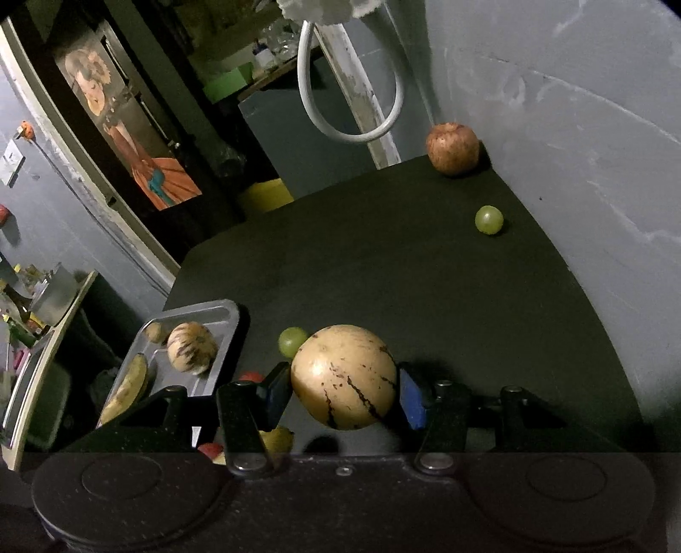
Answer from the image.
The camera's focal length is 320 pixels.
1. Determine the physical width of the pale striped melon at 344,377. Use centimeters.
Around 4.4 centimeters across.
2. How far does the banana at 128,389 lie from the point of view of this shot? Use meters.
Roughly 0.291 meters.
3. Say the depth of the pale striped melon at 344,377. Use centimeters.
It's roughly 12.4 centimeters from the lens.
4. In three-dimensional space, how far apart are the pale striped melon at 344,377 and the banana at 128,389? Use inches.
That's roughly 12.1 inches.
